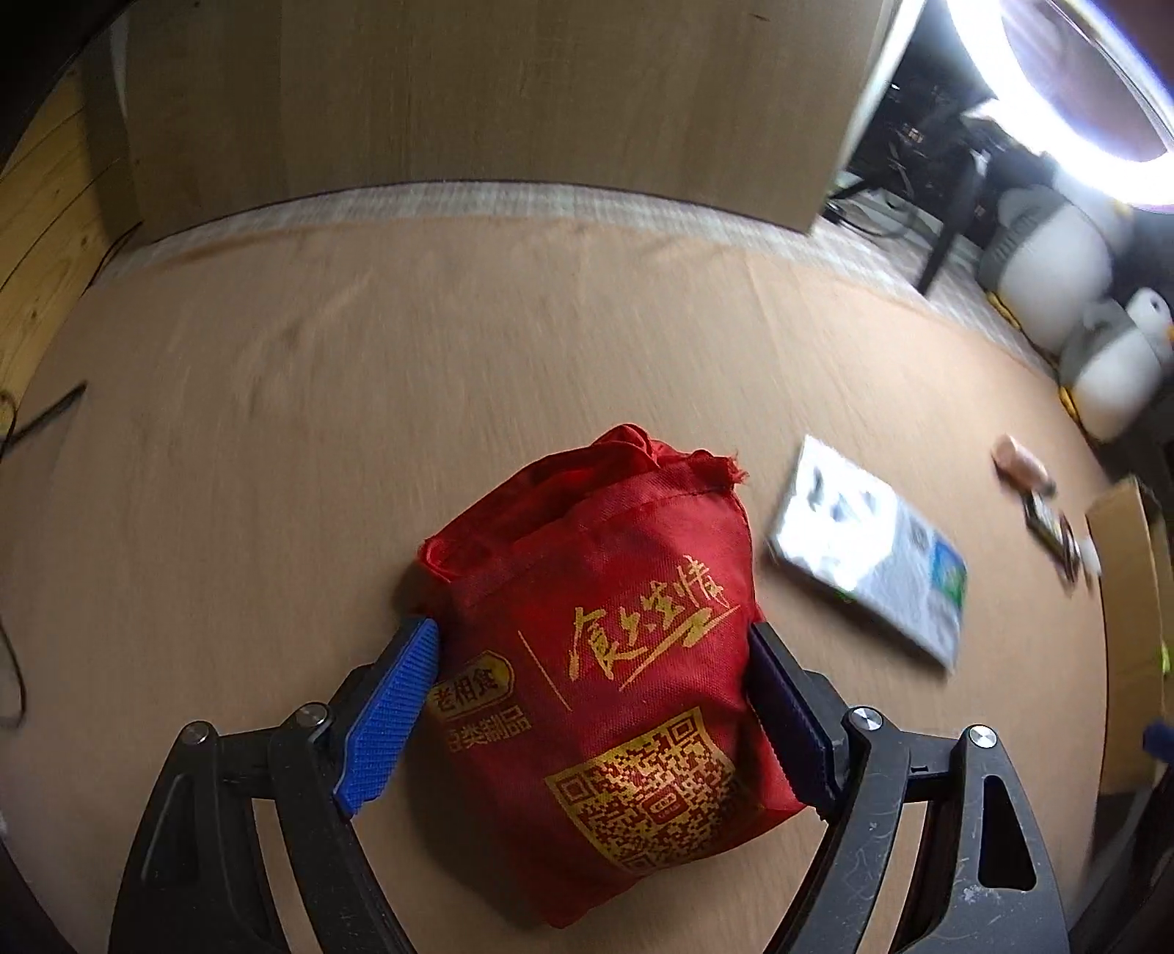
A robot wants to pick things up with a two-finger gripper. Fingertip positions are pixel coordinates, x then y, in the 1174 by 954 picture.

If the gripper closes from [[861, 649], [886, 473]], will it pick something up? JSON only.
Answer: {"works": true}

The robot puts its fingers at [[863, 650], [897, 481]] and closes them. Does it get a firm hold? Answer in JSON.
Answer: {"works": true}

